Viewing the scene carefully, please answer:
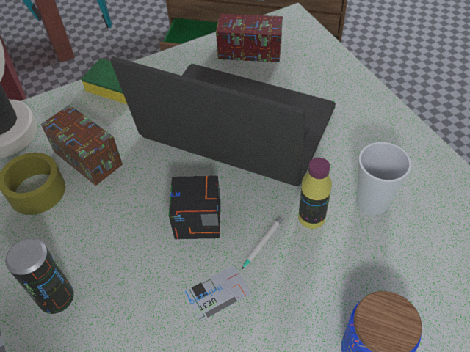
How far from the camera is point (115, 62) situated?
0.80m

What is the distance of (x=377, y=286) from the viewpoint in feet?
2.52

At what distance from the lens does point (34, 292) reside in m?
0.70

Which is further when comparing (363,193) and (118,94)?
(118,94)

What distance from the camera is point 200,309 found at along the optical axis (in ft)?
2.47

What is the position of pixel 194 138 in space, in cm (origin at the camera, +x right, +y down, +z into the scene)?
(-6.9, -6.5, 88.6)

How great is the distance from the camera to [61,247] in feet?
2.71

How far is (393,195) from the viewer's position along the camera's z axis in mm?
800

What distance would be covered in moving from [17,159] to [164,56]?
0.39m

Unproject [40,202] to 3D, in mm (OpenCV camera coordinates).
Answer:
(-319, 43, 848)

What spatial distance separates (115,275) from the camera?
79.3 centimetres

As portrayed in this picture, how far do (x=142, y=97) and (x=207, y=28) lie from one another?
57.30 inches

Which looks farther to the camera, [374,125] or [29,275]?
[374,125]

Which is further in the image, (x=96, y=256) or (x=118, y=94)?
(x=118, y=94)

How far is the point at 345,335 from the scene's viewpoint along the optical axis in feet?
2.21

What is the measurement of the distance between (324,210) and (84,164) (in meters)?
0.40

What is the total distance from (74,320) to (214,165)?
344 millimetres
